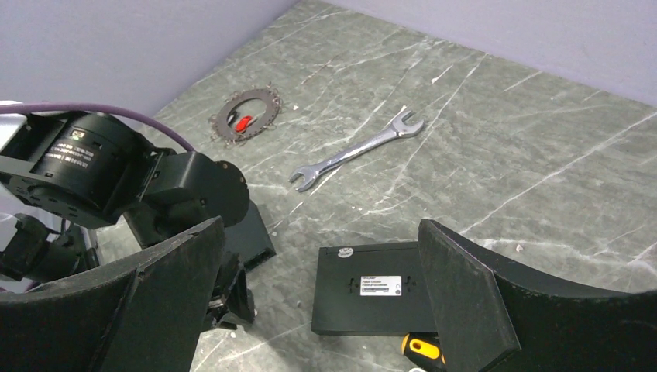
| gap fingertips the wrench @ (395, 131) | 38.9 cm |
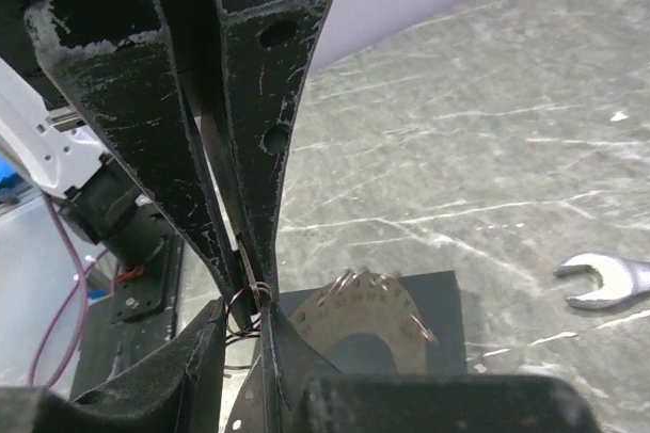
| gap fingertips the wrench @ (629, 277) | 28.7 cm |
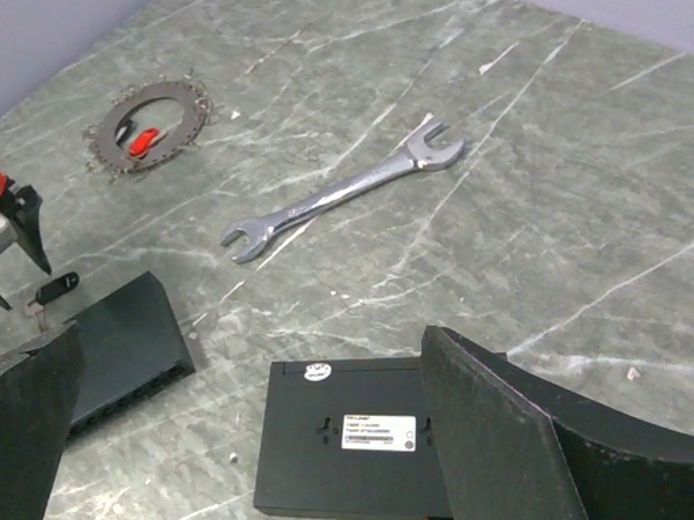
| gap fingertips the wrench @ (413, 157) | 38.9 cm |
